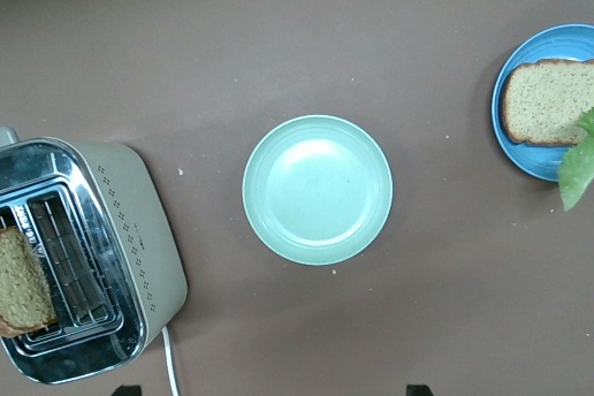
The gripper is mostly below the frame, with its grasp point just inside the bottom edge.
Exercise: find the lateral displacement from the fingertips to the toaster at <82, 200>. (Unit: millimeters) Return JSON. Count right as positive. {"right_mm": -209}
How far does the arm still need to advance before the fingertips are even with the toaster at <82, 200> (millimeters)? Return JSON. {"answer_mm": 279}
